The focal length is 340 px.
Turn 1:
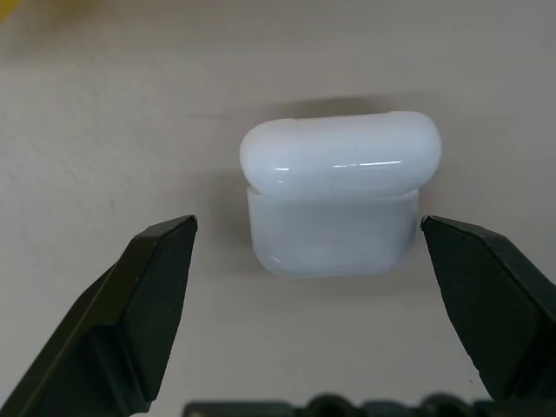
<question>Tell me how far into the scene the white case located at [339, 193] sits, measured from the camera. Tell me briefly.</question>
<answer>Depth: 3.5 inches.</answer>
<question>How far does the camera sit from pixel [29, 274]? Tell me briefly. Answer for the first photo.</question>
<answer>4.6 inches.</answer>
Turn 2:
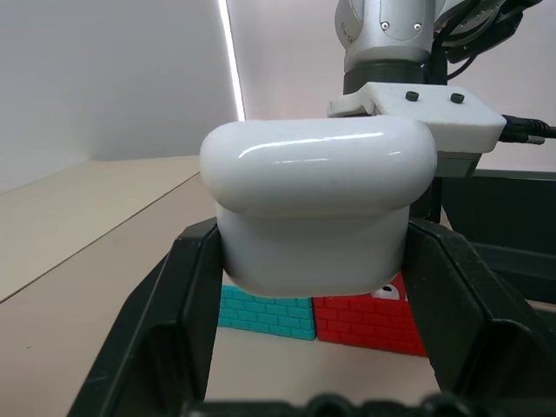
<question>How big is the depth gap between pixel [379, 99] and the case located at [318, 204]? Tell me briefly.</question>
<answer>2.2 inches.</answer>
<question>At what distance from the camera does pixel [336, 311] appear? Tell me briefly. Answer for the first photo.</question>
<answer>4.4 inches.</answer>
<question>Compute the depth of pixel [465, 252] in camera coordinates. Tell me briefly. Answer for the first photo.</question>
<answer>3.2 inches, roughly.</answer>
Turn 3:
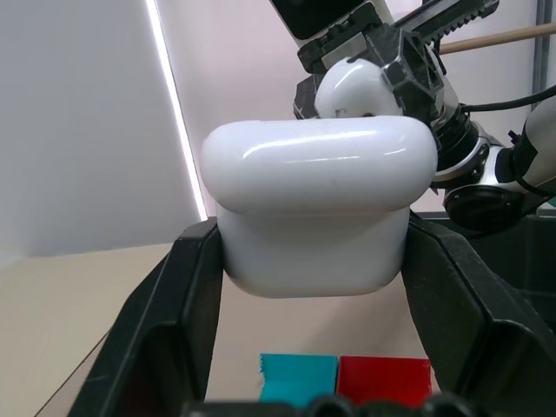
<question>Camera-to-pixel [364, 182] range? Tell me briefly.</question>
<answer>Close to 2.8 inches.</answer>
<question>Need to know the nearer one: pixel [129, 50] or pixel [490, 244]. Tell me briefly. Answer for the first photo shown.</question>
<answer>That would be pixel [490, 244].</answer>
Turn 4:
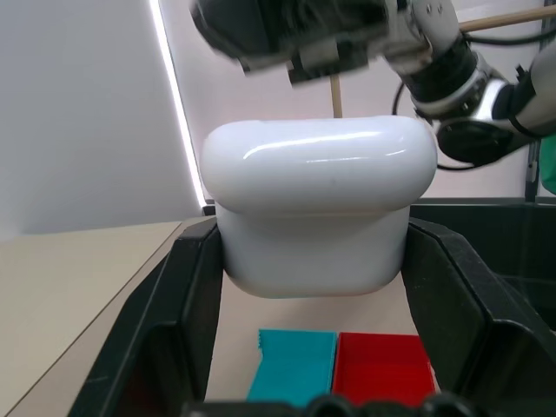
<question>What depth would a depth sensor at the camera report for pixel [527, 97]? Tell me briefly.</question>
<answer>It's about 10.5 inches away.</answer>
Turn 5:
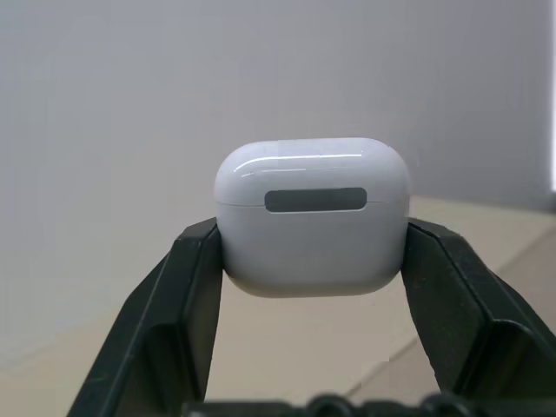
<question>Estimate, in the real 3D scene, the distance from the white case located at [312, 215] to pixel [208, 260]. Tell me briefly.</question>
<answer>That's roughly 1.1 inches.</answer>
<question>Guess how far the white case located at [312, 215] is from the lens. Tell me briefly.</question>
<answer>The depth is 3.3 inches.</answer>
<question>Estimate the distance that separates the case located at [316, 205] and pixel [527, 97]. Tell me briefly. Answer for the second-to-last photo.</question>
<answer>It comes to 11.1 inches.</answer>
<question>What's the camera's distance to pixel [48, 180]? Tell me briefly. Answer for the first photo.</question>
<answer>4.2 inches from the camera.</answer>
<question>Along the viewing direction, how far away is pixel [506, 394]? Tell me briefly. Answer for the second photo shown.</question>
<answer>2.4 inches.</answer>
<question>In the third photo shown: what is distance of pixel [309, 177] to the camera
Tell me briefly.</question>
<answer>About 2.8 inches.</answer>
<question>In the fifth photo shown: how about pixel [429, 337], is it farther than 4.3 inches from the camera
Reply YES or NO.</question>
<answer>NO</answer>
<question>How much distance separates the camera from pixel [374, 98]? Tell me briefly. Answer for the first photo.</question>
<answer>3.9 inches or so.</answer>
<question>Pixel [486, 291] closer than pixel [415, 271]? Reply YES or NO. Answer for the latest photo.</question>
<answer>YES</answer>
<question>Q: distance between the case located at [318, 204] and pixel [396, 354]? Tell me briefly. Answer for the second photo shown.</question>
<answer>It comes to 5.7 inches.</answer>
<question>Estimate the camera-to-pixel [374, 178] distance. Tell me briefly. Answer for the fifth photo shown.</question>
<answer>Estimated at 3.2 inches.</answer>
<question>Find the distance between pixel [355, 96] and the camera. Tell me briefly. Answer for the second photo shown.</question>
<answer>Roughly 6.7 inches from the viewpoint.</answer>
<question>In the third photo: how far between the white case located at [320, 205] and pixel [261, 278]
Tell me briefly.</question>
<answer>The distance is about 1.1 inches.</answer>
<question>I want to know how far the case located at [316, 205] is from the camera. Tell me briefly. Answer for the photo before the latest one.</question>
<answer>Somewhere near 2.9 inches.</answer>
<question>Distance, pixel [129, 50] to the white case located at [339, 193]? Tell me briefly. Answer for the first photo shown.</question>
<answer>approx 2.8 inches</answer>
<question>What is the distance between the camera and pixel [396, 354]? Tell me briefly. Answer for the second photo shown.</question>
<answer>Roughly 7.1 inches from the viewpoint.</answer>
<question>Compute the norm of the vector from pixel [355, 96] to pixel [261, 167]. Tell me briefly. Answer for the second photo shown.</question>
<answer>The distance is about 4.7 inches.</answer>
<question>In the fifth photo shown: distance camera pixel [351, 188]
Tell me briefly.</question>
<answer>3.2 inches from the camera.</answer>
